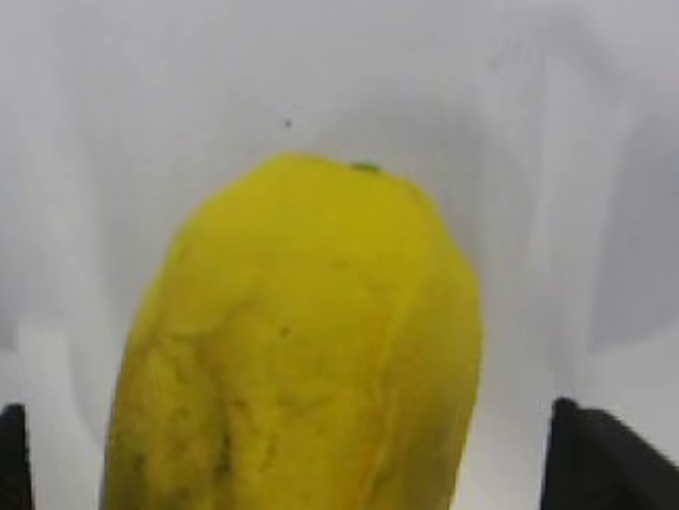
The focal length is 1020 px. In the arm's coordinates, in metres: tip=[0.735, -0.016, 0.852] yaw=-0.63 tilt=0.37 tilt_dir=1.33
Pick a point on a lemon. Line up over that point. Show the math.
Lemon: pixel (287, 433)
Where the gripper would land: (281, 482)
Offset right in the picture ≈ 0.002 m
Offset up in the picture ≈ 0.009 m
Picture right, in the arm's axes = (cos(yaw), sin(yaw)) = (cos(-0.63), sin(-0.63)) = (0.808, -0.589)
Picture up, in the arm's axes = (-sin(yaw), cos(yaw)) = (0.589, 0.808)
Move = offset right · picture right + offset up · picture up = 0.002 · (0.808, -0.589) + 0.009 · (0.589, 0.808) = (0.007, 0.006) m
New position = tip + move = (0.735, -0.016) + (0.007, 0.006) = (0.742, -0.010) m
Distance to move = √(0.007² + 0.006²) = 0.009 m
Lined up to begin with (within 0.02 m)? 0.009 < 0.02, so yes
